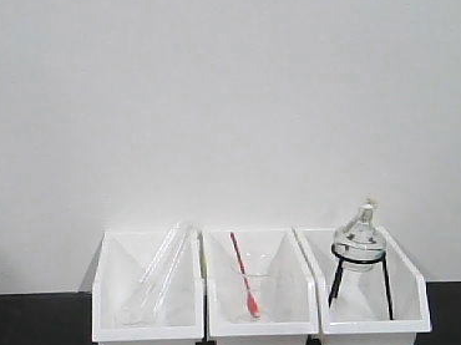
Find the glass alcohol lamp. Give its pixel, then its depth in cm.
(360, 237), 91.7 cm
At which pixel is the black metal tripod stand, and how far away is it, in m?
(335, 285), 1.051 m
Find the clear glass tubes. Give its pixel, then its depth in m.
(153, 269), 1.034 m
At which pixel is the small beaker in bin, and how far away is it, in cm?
(254, 289), 99.7 cm
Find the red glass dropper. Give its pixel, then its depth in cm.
(252, 302), 98.4 cm
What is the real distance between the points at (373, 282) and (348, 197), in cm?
15.5
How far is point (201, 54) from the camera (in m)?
0.920
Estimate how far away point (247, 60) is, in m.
0.927
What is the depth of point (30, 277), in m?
1.051
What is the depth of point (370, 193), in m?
1.025
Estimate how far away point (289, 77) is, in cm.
94.4
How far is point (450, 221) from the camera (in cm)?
106.5
